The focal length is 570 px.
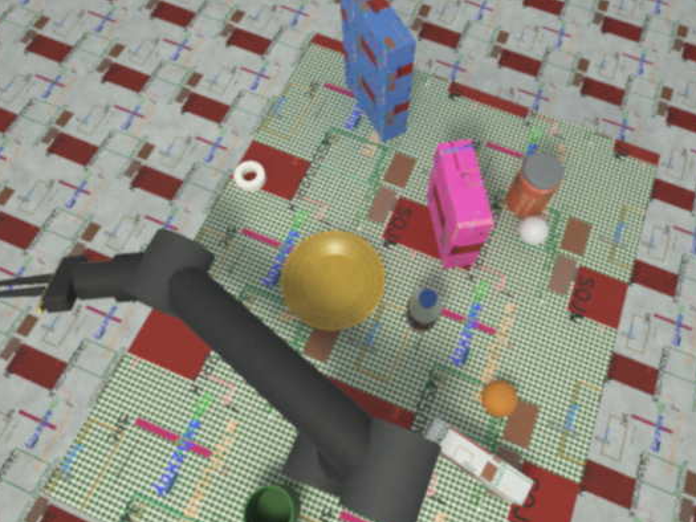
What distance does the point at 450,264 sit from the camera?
106.9cm

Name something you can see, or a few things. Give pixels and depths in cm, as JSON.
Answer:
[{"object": "box", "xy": [458, 204], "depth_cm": 91.3}, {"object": "plate", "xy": [333, 280], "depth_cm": 109.0}, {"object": "mug", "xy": [273, 514], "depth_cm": 96.5}]

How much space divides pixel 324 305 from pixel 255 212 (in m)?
0.24

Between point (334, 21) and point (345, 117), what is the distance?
1.47 m

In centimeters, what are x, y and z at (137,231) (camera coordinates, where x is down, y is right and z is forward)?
(-11.4, -76.9, 217.5)

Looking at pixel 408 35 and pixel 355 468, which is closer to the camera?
pixel 355 468

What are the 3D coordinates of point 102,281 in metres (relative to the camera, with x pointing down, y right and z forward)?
(0.026, -0.336, 0.826)

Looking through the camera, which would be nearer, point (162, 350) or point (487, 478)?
point (487, 478)

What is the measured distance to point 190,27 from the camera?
8.157 ft

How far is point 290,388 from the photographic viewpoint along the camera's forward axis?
2.352 feet

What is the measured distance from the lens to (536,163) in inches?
39.47

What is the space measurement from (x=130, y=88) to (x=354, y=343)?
182.7 cm

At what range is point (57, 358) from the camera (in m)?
2.03

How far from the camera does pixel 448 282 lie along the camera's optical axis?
1.08 metres

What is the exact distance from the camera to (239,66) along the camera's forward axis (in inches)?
94.85

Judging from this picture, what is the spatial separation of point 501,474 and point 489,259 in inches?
15.46

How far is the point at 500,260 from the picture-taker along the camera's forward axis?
1.09 meters
